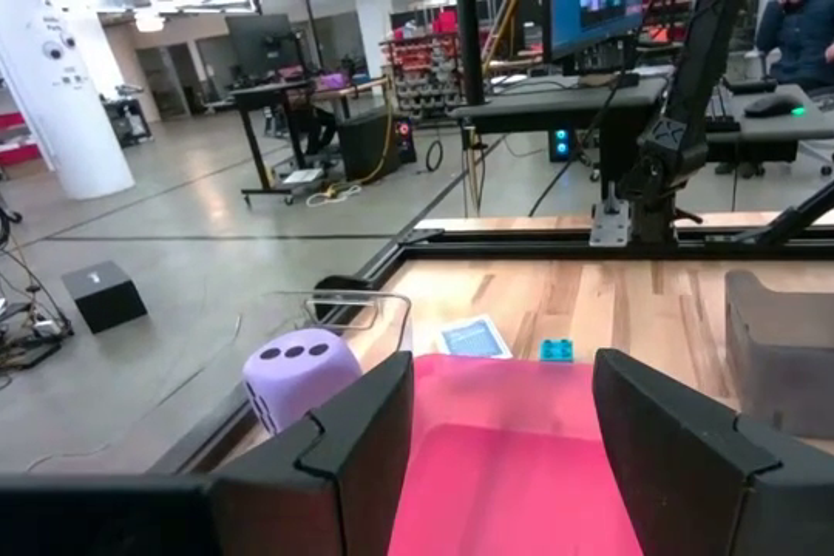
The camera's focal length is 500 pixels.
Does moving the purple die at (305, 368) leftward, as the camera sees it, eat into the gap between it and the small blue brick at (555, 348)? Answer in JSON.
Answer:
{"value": "no"}
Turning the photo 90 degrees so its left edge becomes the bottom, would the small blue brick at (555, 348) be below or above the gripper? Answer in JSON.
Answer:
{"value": "above"}
